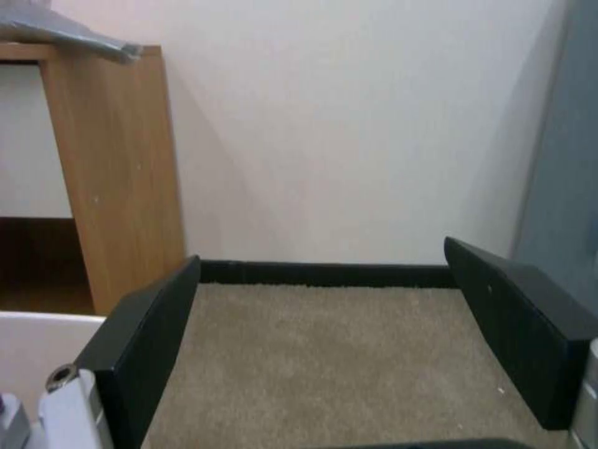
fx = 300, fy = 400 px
Q: How far away does pixel (524, 308) sit from the point where this was shot?
A: About 7.8 centimetres.
Q: I'd like to know how much farther pixel (217, 110) is than pixel (133, 410) from where the camera is.
A: About 61.0 centimetres.
Q: Give the 3D distance separating pixel (217, 110) and pixel (362, 126).
A: About 33.0 centimetres.
Q: If I drew a straight line from pixel (133, 410) to pixel (29, 76), how long would it be?
A: About 42.6 centimetres.
Q: In this picture, how far from the camera is pixel (362, 126)?
A: About 69.0 centimetres.
